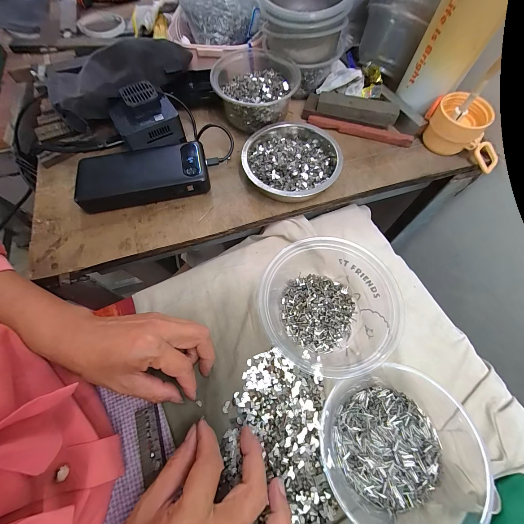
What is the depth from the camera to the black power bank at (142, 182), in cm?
32.1
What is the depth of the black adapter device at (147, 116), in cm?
32.8
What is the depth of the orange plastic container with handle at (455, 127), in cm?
33.0
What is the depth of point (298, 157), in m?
0.310
